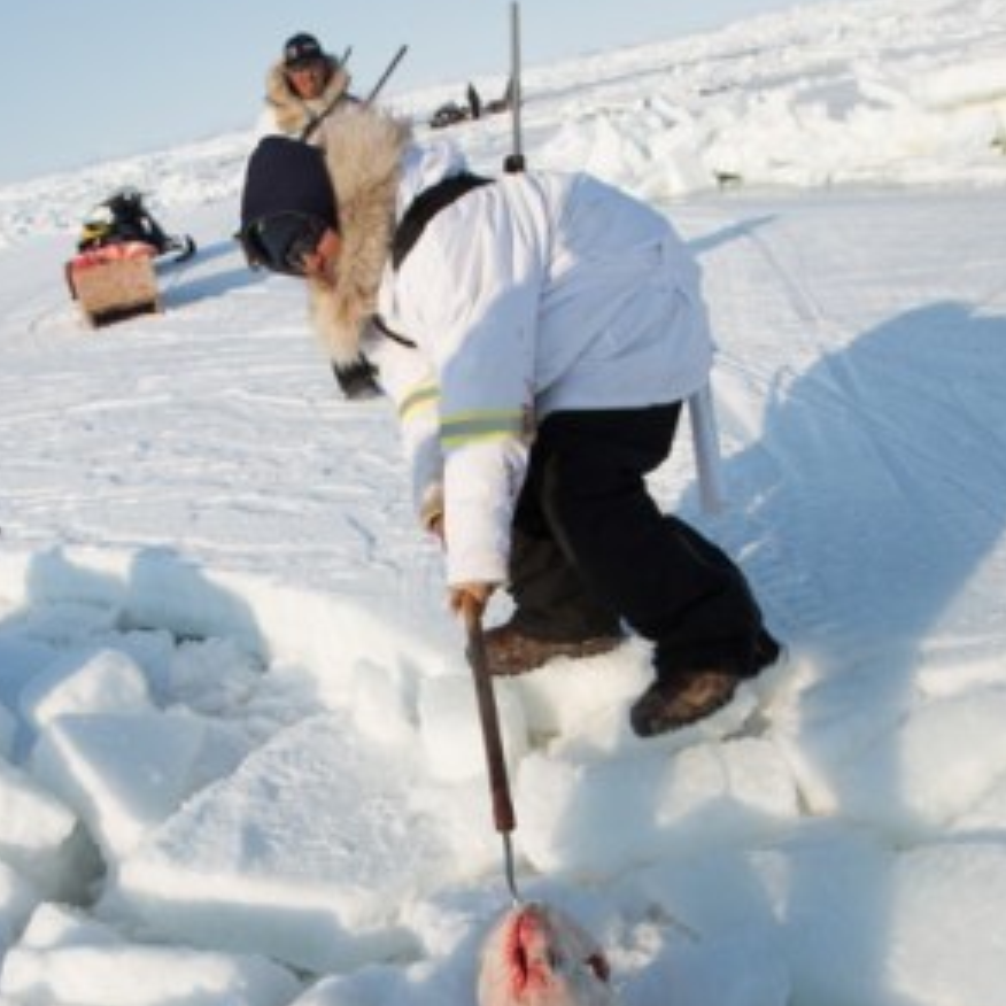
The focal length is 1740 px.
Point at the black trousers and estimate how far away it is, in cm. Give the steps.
Position in the image: (625, 549)
Edges: (535, 439), (742, 676)
Apparent size = sqrt((742 - 535)**2 + (676 - 439)**2) = 315 px
True size ~ 63.4 cm
Depth = focal length * true size / apparent size = 1740 * 63.4 / 315 = 350.2 cm
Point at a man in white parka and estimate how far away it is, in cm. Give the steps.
Position in the image: (521, 391)
Edges: (342, 115), (728, 701)
Apparent size = sqrt((728 - 342)**2 + (701 - 115)**2) = 702 px
True size ~ 136.0 cm
Depth = focal length * true size / apparent size = 1740 * 136.0 / 702 = 337.1 cm
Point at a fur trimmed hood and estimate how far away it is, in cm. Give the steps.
Position in the image: (360, 222)
Edges: (339, 360), (373, 108)
Apparent size = sqrt((373 - 339)**2 + (360 - 108)**2) = 254 px
True size ~ 46.8 cm
Depth = focal length * true size / apparent size = 1740 * 46.8 / 254 = 320.6 cm
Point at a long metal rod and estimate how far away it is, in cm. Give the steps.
Position in the image: (490, 738)
Edges: (466, 594), (515, 900)
Apparent size = sqrt((515 - 466)**2 + (900 - 594)**2) = 310 px
True size ~ 52.6 cm
Depth = focal length * true size / apparent size = 1740 * 52.6 / 310 = 295.2 cm
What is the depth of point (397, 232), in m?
3.24
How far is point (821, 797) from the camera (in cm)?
309.4
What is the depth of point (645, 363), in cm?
344.7
